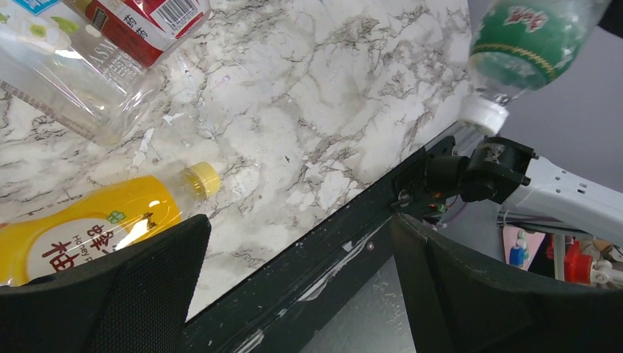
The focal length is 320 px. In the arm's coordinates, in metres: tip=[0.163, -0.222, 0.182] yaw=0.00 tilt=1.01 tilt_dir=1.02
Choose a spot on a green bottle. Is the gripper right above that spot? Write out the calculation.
Green bottle: at (533, 32)
Where the gripper would land: (185, 192)
Gap right in the image ≈ 0.148 m
Gap up in the image ≈ 0.107 m
Image right, in the arm's axes = (cos(yaw), sin(yaw)) = (cos(0.00), sin(0.00)) = (1.000, 0.000)
Image up, in the arm's axes = (-sin(yaw), cos(yaw)) = (0.000, 1.000)
Move = gap right × image right + gap up × image up = 0.148 × (1.000, 0.000) + 0.107 × (0.000, 1.000) = (0.148, 0.107) m
Goal = tip + move = (0.163, -0.222) + (0.148, 0.107) = (0.311, -0.115) m
Length of the move = √(0.148² + 0.107²) = 0.183 m
Lined up (within 0.02 m)? 0.183 ≥ 0.02, so no
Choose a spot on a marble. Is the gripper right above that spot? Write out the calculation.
Marble: at (314, 86)
Where the gripper would land: (185, 192)
Gap right in the image ≈ 0.161 m
Gap up in the image ≈ 0.113 m
Image right, in the arm's axes = (cos(yaw), sin(yaw)) = (cos(0.00), sin(0.00)) = (1.000, 0.000)
Image up, in the arm's axes = (-sin(yaw), cos(yaw)) = (0.000, 1.000)
Move = gap right × image right + gap up × image up = 0.161 × (1.000, 0.000) + 0.113 × (0.000, 1.000) = (0.161, 0.113) m
Goal = tip + move = (0.163, -0.222) + (0.161, 0.113) = (0.324, -0.109) m
Length of the move = √(0.161² + 0.113²) = 0.197 m
Lined up (within 0.02 m)? 0.197 ≥ 0.02, so no
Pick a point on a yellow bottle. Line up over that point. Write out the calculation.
Yellow bottle: at (55, 239)
Where the gripper would land: (185, 192)
Gap right in the image ≈ -0.087 m
Gap up in the image ≈ -0.018 m
Image right, in the arm's axes = (cos(yaw), sin(yaw)) = (cos(0.00), sin(0.00)) = (1.000, 0.000)
Image up, in the arm's axes = (-sin(yaw), cos(yaw)) = (0.000, 1.000)
Move = gap right × image right + gap up × image up = -0.087 × (1.000, 0.000) + (-0.018) × (0.000, 1.000) = (-0.087, -0.018) m
Goal = tip + move = (0.163, -0.222) + (-0.087, -0.018) = (0.076, -0.240) m
Length of the move = √((-0.087)² + (-0.018)²) = 0.089 m
Lined up before the move (within 0.02 m)? 0.089 ≥ 0.02, so no
